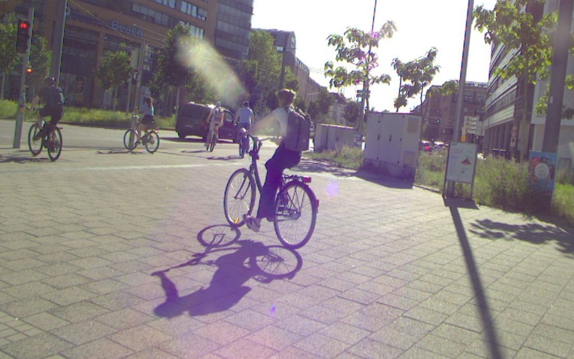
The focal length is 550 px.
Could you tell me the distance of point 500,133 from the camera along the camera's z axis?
66.0 meters

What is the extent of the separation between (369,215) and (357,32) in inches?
603

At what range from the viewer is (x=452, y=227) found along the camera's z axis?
8.54 meters

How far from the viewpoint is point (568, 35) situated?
11227mm

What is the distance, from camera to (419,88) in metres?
31.1

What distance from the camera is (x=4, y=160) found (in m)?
12.0

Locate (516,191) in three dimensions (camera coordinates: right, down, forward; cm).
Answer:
(501, 25, 1174)

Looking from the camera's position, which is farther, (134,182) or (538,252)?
(134,182)

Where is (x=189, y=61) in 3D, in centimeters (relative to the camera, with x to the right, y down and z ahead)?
(-629, -742, 3637)

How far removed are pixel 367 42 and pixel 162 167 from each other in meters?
12.9

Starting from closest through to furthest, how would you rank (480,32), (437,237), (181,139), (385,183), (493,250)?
(493,250)
(437,237)
(385,183)
(480,32)
(181,139)

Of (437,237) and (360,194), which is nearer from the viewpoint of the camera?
(437,237)

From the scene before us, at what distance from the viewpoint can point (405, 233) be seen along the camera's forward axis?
768 cm

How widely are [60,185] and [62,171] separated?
178 cm

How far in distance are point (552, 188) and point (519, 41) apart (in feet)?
14.7

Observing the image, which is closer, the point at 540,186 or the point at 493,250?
the point at 493,250

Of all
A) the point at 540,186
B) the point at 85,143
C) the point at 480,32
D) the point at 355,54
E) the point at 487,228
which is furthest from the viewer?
the point at 355,54

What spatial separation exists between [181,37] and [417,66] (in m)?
15.4

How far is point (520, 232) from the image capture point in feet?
28.1

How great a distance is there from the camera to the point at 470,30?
486 inches

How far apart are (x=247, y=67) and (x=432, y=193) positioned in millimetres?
35350

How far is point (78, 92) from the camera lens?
76.9m

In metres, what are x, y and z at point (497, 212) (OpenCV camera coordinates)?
(4.16, 0.64, 10.72)
